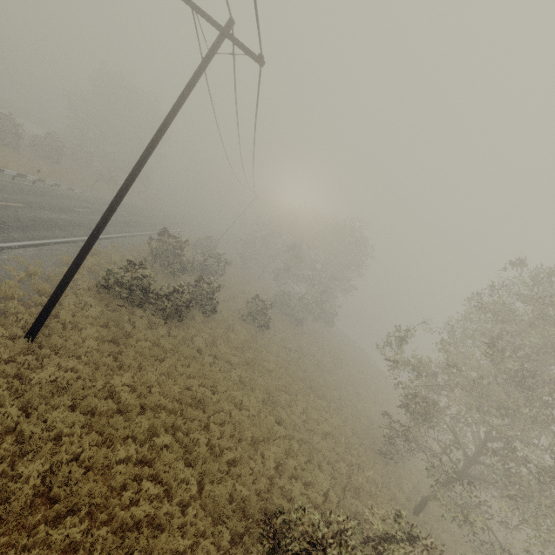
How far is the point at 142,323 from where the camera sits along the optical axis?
48.4ft

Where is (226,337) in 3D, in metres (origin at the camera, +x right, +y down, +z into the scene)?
(-3.47, 4.14, 19.09)

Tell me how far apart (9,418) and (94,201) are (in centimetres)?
2724

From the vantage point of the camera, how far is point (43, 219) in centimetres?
1803

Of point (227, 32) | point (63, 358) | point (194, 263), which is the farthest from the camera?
point (194, 263)

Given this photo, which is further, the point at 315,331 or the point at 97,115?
the point at 97,115

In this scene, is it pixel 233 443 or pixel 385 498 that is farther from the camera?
pixel 385 498

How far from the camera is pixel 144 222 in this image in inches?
1328

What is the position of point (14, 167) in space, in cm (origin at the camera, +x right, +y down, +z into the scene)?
(-2115, -880, 2239)

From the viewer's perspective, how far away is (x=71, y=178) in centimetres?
3072

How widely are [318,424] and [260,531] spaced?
1024cm

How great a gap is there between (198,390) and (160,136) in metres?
9.89

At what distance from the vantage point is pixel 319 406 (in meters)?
18.3

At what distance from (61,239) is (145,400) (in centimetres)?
1297

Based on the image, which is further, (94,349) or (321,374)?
(321,374)

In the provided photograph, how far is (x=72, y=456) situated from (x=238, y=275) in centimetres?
3332

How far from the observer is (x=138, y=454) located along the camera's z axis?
8.52 m

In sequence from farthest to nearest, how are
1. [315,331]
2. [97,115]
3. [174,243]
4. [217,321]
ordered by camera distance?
[97,115] → [315,331] → [174,243] → [217,321]

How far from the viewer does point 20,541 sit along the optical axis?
5.51 m

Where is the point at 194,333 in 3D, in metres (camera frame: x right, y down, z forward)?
(-5.01, 3.39, 16.86)
